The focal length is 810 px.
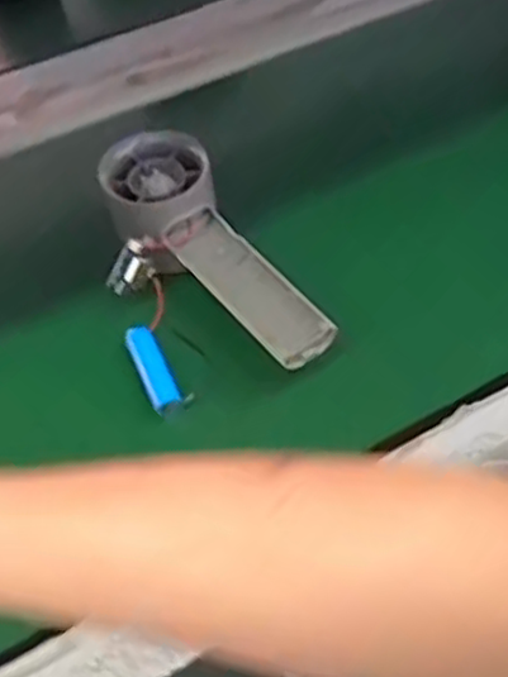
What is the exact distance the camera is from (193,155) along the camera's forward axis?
0.454 m

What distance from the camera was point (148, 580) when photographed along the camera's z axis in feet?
0.787

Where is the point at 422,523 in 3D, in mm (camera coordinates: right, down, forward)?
(43, 48, 204)

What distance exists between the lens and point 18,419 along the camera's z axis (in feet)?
1.672

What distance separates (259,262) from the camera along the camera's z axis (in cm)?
43.1

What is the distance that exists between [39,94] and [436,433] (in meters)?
0.345

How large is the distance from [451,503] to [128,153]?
1.005 ft

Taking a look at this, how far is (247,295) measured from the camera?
0.420 meters

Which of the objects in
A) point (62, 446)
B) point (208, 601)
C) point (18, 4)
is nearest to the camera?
point (208, 601)

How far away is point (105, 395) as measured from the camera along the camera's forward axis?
1.668 ft

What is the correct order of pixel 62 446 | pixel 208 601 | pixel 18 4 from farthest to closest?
pixel 18 4 → pixel 62 446 → pixel 208 601

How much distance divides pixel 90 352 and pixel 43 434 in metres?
0.057

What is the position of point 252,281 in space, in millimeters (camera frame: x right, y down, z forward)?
(0, -28, 425)

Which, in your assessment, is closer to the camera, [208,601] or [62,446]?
[208,601]

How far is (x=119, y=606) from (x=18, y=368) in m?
0.291

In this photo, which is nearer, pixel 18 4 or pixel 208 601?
pixel 208 601

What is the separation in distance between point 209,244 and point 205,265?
0.013 m

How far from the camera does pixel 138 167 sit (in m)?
0.457

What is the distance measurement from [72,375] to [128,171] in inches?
5.23

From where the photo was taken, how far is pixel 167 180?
1.492ft

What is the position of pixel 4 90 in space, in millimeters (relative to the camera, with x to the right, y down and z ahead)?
(-156, -156, 557)

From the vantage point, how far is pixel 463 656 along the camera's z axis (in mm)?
200
